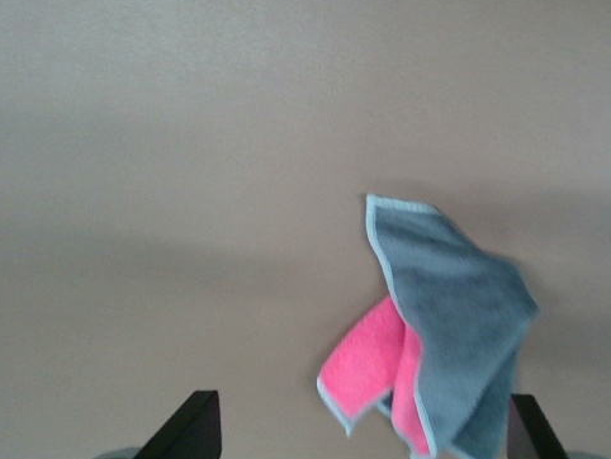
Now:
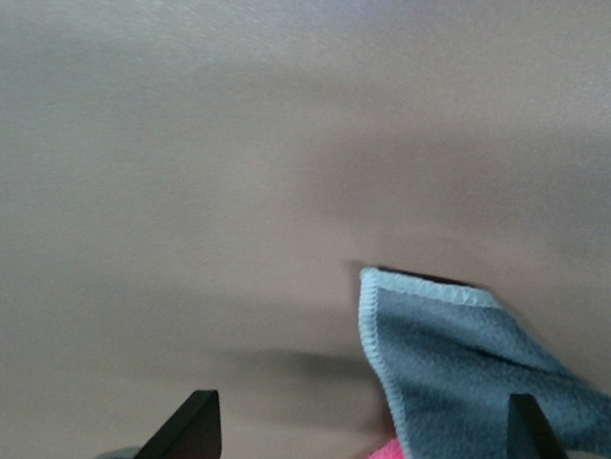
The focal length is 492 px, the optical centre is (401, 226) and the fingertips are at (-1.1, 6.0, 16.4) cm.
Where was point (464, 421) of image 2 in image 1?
[423, 275]
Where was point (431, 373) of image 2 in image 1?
[405, 250]
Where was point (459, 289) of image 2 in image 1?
[417, 205]
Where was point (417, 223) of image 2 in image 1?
[394, 171]
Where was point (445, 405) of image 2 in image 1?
[413, 267]
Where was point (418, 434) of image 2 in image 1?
[400, 284]
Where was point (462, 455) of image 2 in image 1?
[423, 293]
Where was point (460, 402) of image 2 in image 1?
[421, 265]
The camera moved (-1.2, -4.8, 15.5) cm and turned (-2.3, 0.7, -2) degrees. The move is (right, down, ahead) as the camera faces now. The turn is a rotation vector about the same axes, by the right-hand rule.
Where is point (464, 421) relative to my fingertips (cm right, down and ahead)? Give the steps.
Same point in image 1: (423, 275)
Lens distortion: small
Corrected for the turn = (423, 275) rotated by (2.3, -0.7, 2) degrees = (416, 256)
Shift in y = 256 - 421 = -165 px
Pixels from centre = 256 - 226 = 30 px
Depth = (focal length × move down - pixels from centre × move ahead) / shift = (492 × (-4.8) - 30 × 15.5) / (-165) = (-2361.6 - 465) / (-165) = -2826.6 / (-165) = 17.1 cm
Right of the camera = (x - centre x) × depth / focal length = (464 - 401) × 17.1 / 492 = 2.2 cm
Down from the camera = (y - centre y) × depth / focal length = (421 - 226) × 17.1 / 492 = 6.8 cm
Offset = (right, down, depth) - fingertips = (2.2, 6.8, 17.1) - (-1.1, 6.0, 16.4) = (3.3, 0.8, 0.7) cm
Would the fingertips close on that exact spot? maybe
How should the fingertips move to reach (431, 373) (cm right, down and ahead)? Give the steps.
Same point in image 1: (405, 250)
Lens distortion: small
Corrected for the turn = (405, 250) rotated by (2.3, -0.7, 2) degrees = (398, 230)
Shift in y = 230 - 373 = -143 px
Pixels from centre = 230 - 226 = 4 px
Depth = (focal length × move down - pixels from centre × move ahead) / shift = (492 × (-4.8) - 4 × 15.5) / (-143) = (-2361.6 - 62) / (-143) = -2423.6 / (-143) = 16.9 cm
Right of the camera = (x - centre x) × depth / focal length = (431 - 401) × 16.9 / 492 = 1.0 cm
Down from the camera = (y - centre y) × depth / focal length = (373 - 226) × 16.9 / 492 = 5.0 cm
Offset = (right, down, depth) - fingertips = (1.0, 5.0, 16.9) - (-1.1, 6.0, 16.4) = (2.1, -1.0, 0.5) cm
Would the fingertips close on that exact spot? maybe
